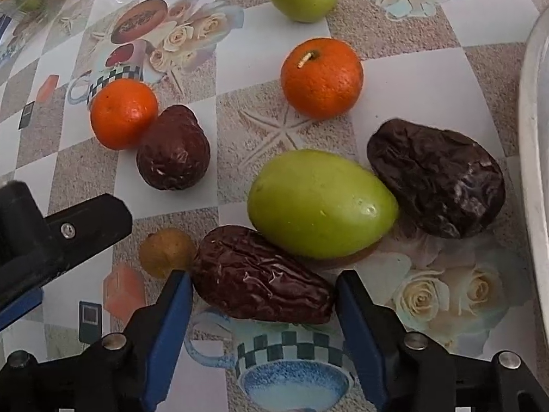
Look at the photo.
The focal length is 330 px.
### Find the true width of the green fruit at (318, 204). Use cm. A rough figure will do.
That'd be about 5 cm.

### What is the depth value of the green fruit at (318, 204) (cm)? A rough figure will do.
Somewhere near 11 cm.

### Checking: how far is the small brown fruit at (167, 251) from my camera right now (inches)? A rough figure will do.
Its depth is about 5 in.

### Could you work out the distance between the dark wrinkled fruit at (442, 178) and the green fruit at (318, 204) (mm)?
About 42 mm apart.

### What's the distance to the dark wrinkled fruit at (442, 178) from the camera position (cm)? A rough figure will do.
It's 10 cm away.

